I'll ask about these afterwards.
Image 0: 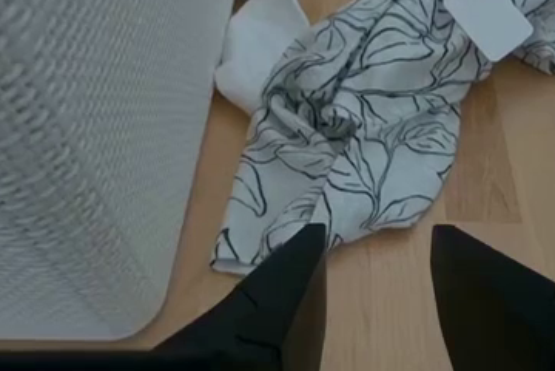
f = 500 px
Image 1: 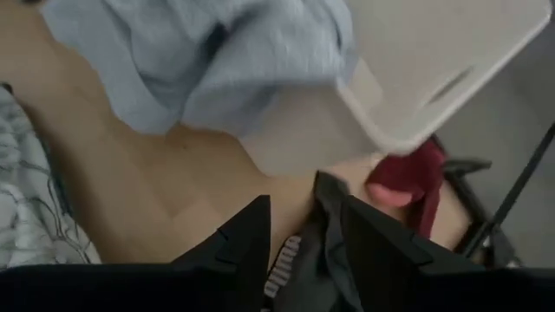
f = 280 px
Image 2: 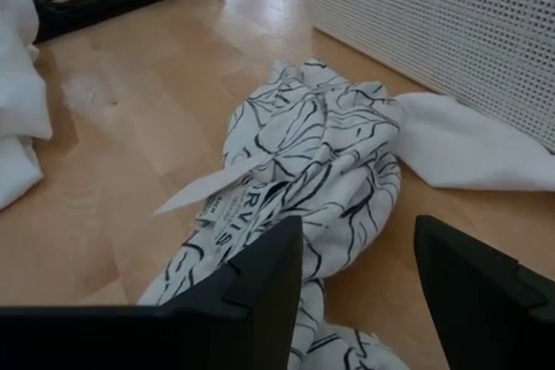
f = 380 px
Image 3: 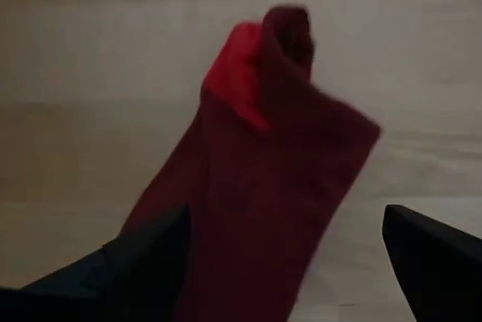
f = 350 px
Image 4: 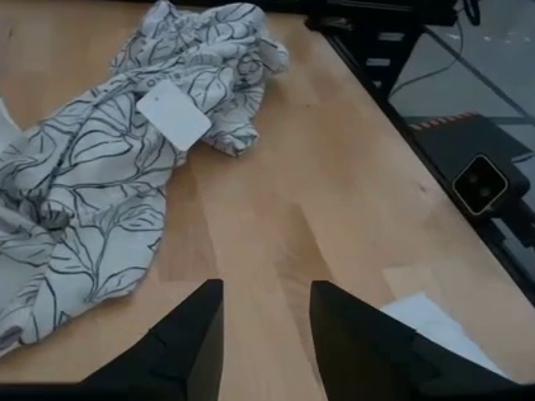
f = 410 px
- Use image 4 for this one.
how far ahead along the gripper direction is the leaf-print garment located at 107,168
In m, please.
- 0.184 meters.
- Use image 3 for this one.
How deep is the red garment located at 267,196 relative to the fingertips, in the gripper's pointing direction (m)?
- 0.032 meters.
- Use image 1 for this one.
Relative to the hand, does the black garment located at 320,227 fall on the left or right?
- Right.
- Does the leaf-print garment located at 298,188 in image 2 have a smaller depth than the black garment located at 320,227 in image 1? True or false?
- True.
